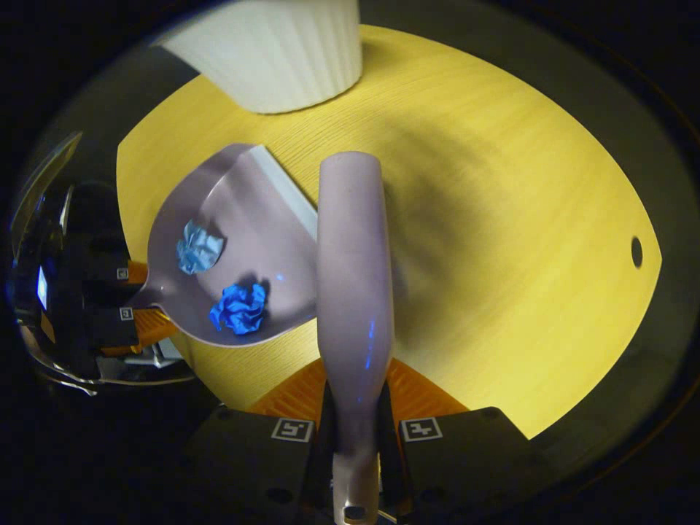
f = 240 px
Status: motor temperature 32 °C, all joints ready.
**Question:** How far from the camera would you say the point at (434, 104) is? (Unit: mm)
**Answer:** 179 mm

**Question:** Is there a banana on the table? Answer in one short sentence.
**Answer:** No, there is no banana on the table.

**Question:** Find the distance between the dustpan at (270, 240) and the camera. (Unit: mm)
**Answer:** 213 mm

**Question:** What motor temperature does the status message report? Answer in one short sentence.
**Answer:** The motor temperature is 32 °C.

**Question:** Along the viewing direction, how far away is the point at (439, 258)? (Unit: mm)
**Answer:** 187 mm

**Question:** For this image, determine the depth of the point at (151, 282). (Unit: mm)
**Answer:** 186 mm

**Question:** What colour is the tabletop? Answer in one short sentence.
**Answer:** The tabletop is yellow.

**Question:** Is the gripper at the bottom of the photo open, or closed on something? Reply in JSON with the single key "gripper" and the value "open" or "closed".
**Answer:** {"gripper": "closed"}

